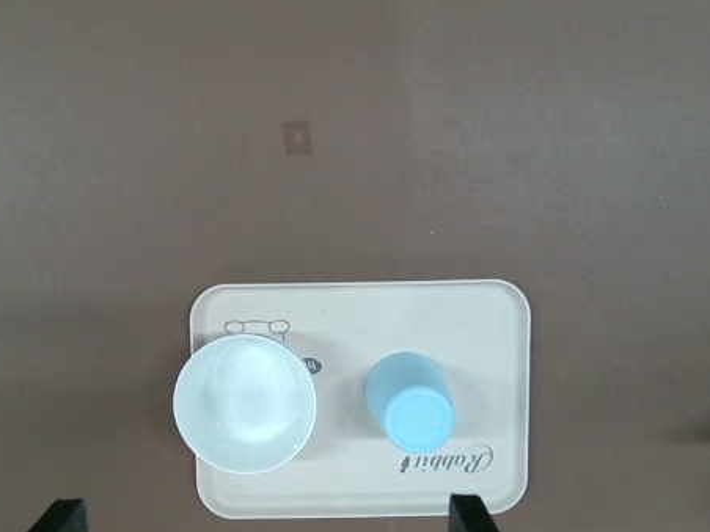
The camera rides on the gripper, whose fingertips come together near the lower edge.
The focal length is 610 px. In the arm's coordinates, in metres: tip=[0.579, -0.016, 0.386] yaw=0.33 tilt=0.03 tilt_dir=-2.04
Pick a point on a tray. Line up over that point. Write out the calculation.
Tray: at (470, 325)
Spot straight below the gripper: (308, 299)
Offset right in the image ≈ 0.147 m
Offset up in the image ≈ -0.027 m
Image right, in the arm's axes = (cos(yaw), sin(yaw)) = (cos(0.33), sin(0.33)) = (0.946, 0.324)
Image up, in the arm's axes = (-sin(yaw), cos(yaw)) = (-0.324, 0.946)
Move = offset right · image right + offset up · image up = 0.147 · (0.946, 0.324) + (-0.027) · (-0.324, 0.946) = (0.148, 0.022) m
Target = tip + move = (0.579, -0.016) + (0.148, 0.022) = (0.727, 0.006) m
Length of the move = √(0.148² + 0.022²) = 0.150 m
Already lined up (within 0.02 m)? 0.150 ≥ 0.02, so no
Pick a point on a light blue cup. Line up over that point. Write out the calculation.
Light blue cup: at (407, 396)
Spot straight below the gripper: (308, 299)
Offset right in the image ≈ 0.078 m
Offset up in the image ≈ -0.066 m
Image right, in the arm's axes = (cos(yaw), sin(yaw)) = (cos(0.33), sin(0.33)) = (0.946, 0.324)
Image up, in the arm's axes = (-sin(yaw), cos(yaw)) = (-0.324, 0.946)
Move = offset right · image right + offset up · image up = 0.078 · (0.946, 0.324) + (-0.066) · (-0.324, 0.946) = (0.095, -0.037) m
Target = tip + move = (0.579, -0.016) + (0.095, -0.037) = (0.674, -0.053) m
Length of the move = √(0.095² + (-0.037)²) = 0.102 m
Already lined up (within 0.02 m)? 0.102 ≥ 0.02, so no
